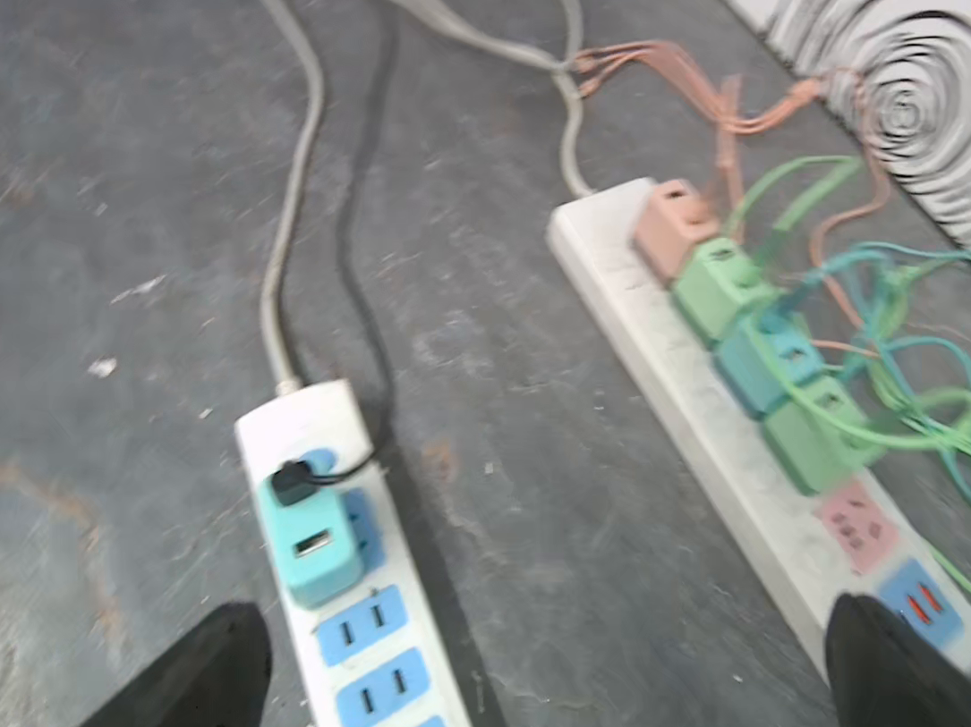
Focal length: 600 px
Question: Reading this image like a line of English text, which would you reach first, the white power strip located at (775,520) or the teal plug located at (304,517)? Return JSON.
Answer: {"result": "the teal plug"}

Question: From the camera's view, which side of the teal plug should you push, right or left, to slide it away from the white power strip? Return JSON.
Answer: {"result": "right"}

